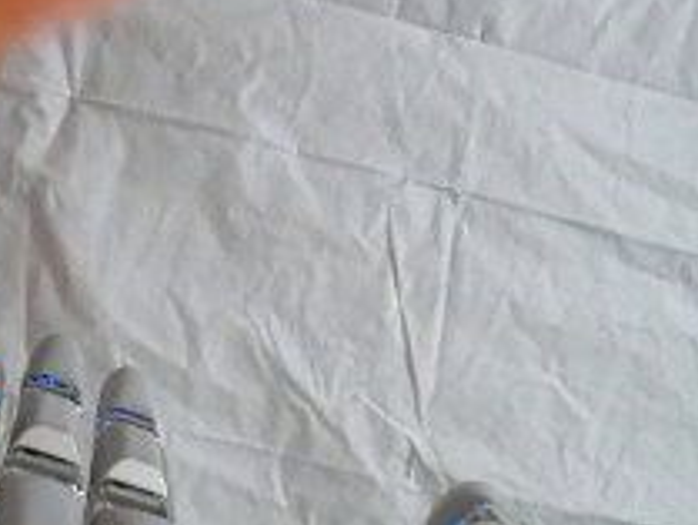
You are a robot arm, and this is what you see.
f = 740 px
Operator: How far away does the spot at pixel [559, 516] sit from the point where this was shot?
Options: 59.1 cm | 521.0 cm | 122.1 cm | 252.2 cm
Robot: 59.1 cm
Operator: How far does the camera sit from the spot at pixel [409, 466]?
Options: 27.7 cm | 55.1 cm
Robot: 55.1 cm
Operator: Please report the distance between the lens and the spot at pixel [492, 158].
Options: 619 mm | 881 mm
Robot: 619 mm
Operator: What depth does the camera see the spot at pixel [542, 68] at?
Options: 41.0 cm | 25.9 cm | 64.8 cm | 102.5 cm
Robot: 64.8 cm
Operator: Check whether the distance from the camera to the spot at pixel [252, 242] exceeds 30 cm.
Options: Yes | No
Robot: Yes
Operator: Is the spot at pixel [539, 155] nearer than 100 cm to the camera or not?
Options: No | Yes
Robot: Yes
